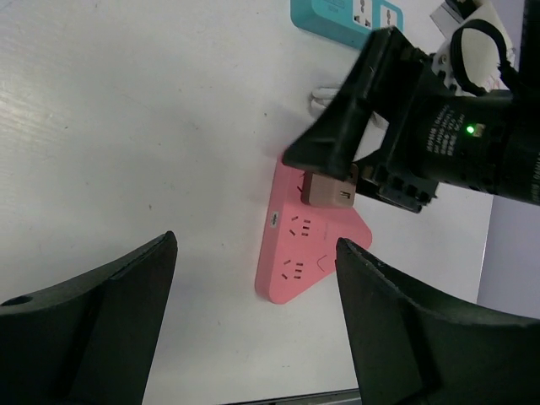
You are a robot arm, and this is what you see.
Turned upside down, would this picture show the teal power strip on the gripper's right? no
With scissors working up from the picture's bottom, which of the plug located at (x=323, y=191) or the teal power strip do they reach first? the plug
